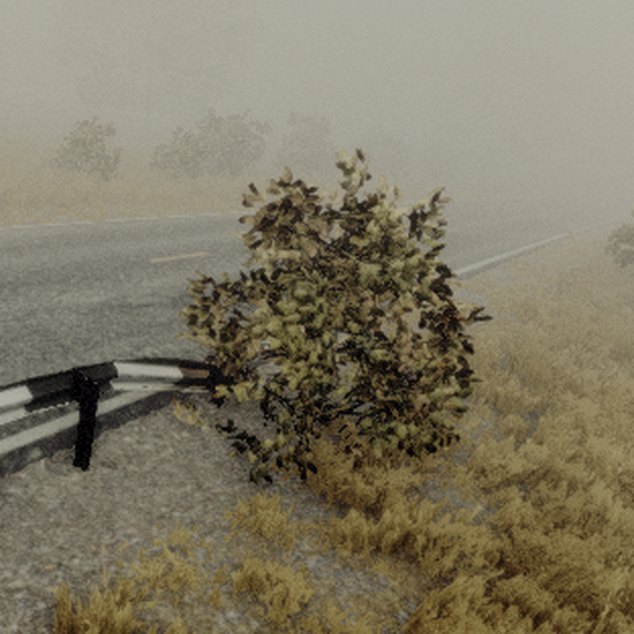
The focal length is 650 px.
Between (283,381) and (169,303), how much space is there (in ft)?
14.3

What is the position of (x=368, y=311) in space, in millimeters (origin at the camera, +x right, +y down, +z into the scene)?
(375, -17, 5272)

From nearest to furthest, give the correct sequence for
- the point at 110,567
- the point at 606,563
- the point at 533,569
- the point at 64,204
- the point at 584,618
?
the point at 110,567
the point at 584,618
the point at 533,569
the point at 606,563
the point at 64,204

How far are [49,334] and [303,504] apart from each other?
4.02m

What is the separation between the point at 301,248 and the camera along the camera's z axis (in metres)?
5.26

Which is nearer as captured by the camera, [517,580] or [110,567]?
[110,567]

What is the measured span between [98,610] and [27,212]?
1441cm

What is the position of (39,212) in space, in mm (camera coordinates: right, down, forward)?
(-7128, -2650, 16081)

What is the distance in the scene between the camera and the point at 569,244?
28653mm

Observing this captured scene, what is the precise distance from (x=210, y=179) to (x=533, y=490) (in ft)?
72.0

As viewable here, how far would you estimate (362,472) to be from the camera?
243 inches

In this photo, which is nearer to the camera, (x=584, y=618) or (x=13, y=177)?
(x=584, y=618)

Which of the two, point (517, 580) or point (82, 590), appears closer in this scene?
point (82, 590)

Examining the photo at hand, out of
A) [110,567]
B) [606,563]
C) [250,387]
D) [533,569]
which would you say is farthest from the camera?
[250,387]

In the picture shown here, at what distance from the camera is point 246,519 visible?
198 inches

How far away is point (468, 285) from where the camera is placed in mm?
16223

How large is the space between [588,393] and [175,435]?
6.51m

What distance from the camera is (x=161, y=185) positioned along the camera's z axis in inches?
923

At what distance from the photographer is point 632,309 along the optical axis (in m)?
18.1
